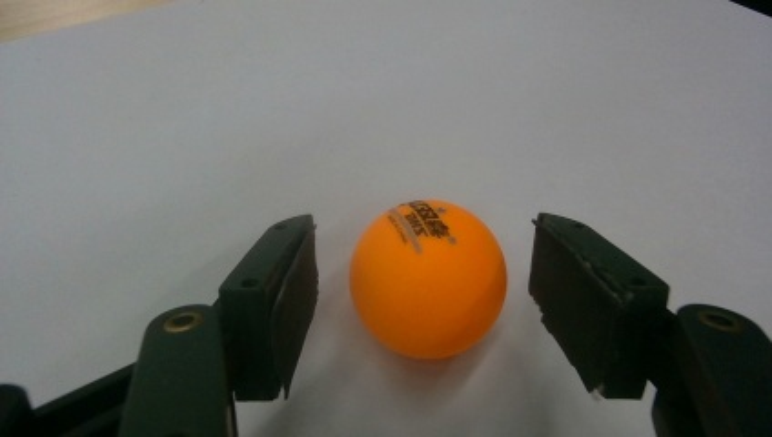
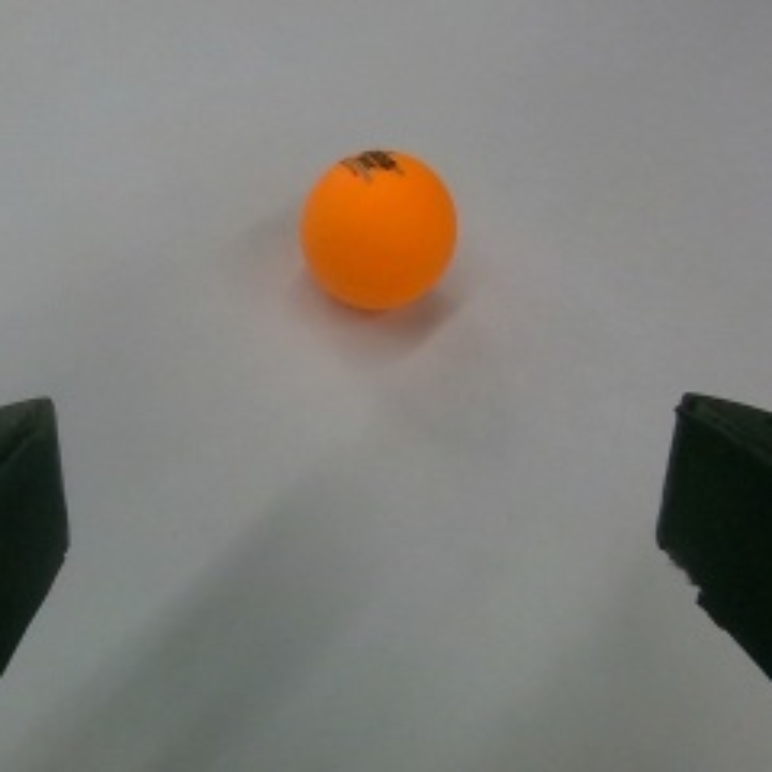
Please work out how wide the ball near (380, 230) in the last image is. 38 millimetres.
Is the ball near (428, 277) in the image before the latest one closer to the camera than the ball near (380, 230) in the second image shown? Yes.
